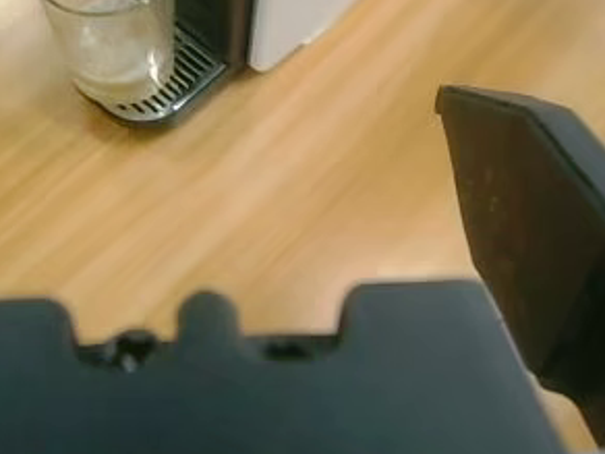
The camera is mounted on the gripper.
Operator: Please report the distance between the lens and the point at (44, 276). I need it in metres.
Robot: 0.33
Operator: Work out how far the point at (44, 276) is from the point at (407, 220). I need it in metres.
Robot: 0.21
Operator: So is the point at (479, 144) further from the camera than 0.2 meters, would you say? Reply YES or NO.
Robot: NO
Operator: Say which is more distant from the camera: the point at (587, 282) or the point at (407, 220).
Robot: point at (407, 220)
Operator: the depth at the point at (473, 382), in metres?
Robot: 0.05
